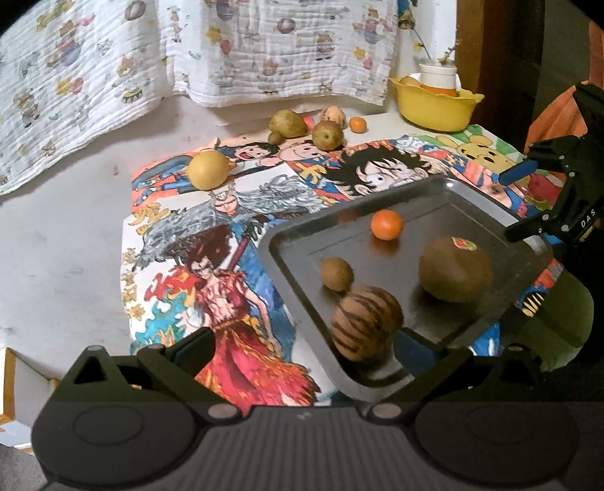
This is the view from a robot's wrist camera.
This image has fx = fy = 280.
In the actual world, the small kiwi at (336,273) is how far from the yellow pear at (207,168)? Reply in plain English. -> Roughly 0.240 meters in a straight line.
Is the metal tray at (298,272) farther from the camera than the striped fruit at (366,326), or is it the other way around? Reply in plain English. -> The metal tray, I'd say.
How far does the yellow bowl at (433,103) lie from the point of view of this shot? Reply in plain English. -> 0.453 meters, roughly.
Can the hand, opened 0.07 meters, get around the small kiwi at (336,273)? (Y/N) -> Y
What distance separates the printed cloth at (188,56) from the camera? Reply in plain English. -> Estimated at 0.306 meters.
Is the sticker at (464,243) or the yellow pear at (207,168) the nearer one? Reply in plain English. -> The sticker, I think.
